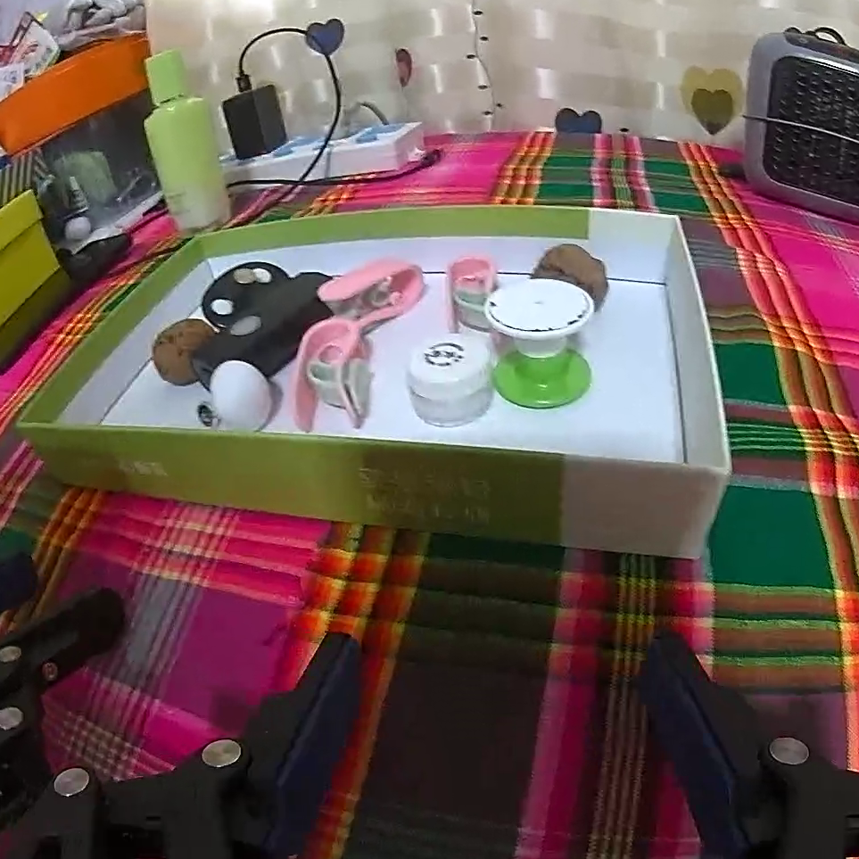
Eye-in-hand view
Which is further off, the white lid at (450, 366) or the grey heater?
the grey heater
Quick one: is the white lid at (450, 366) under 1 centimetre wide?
no
